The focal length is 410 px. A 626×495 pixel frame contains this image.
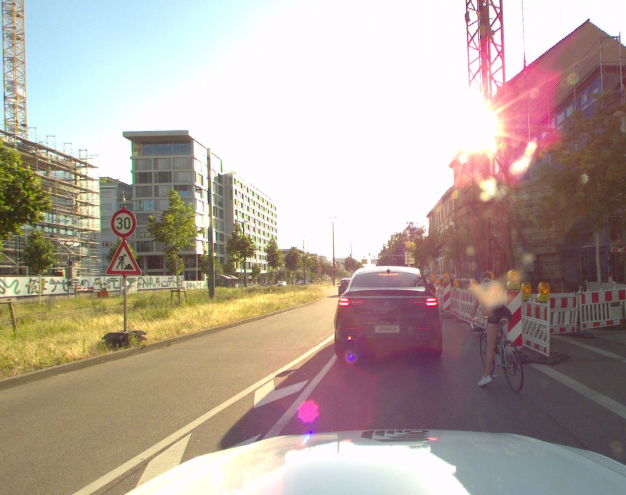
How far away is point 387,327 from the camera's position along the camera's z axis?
270 inches

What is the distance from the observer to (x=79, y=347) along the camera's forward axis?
9075 millimetres

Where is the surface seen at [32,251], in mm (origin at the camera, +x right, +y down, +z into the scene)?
(-19860, 458, 34867)

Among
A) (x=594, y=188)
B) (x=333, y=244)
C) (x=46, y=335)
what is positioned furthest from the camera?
(x=333, y=244)

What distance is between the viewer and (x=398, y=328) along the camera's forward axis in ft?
22.7

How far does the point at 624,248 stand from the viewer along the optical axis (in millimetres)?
13098

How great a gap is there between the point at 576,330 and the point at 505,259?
18.6 ft

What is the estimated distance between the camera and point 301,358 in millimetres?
7834

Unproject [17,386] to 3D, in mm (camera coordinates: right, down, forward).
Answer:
(-4062, 1975, 6675)

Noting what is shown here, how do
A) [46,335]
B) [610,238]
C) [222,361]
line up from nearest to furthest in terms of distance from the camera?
[222,361] < [46,335] < [610,238]

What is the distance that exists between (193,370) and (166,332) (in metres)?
4.05

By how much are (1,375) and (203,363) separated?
269 centimetres

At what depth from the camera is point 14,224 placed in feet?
42.4

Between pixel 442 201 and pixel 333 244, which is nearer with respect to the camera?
pixel 442 201

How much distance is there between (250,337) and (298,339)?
1.32 m

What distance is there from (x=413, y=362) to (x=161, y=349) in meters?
5.62

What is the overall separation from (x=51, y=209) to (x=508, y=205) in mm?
14426

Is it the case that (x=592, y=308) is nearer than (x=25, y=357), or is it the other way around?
(x=25, y=357)

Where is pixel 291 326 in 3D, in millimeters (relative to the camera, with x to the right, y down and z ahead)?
(-543, 2436, 13132)

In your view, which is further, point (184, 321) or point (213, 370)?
point (184, 321)

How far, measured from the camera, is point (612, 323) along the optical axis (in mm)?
9141

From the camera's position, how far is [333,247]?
245ft

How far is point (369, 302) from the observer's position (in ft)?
23.1
